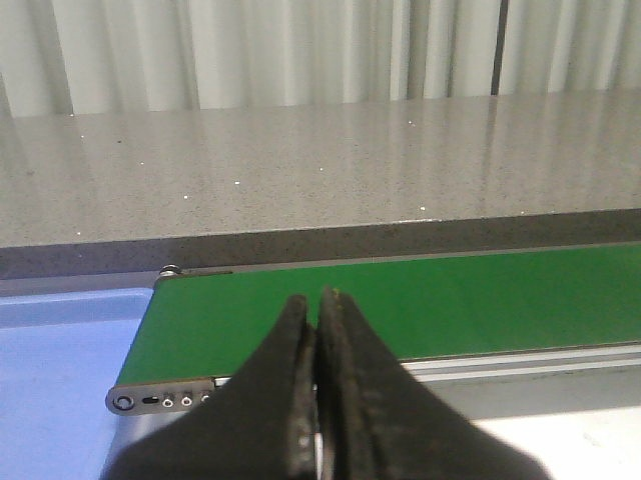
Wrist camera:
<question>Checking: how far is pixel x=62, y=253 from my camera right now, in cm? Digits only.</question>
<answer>53.9</answer>
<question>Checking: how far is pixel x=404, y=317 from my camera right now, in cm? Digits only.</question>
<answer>43.4</answer>
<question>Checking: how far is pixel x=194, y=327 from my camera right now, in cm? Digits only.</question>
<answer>43.3</answer>
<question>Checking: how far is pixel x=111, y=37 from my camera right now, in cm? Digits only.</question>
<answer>107.4</answer>
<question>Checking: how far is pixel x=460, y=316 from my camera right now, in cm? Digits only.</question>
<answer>43.2</answer>
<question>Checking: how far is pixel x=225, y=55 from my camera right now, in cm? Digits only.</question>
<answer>109.4</answer>
